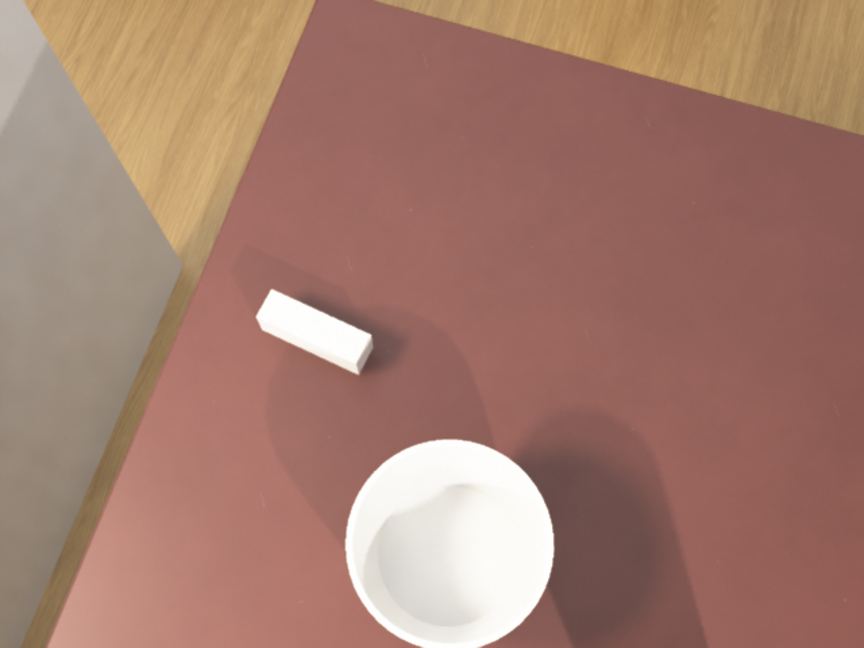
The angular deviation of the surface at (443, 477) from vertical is 13 degrees.
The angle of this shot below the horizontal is 72 degrees.
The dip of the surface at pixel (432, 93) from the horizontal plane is 0 degrees.
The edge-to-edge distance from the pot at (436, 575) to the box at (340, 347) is 0.07 m.
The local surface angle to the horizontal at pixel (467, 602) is 0 degrees.
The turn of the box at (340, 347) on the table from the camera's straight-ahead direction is 65 degrees.
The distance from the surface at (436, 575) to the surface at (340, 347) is 0.15 m.
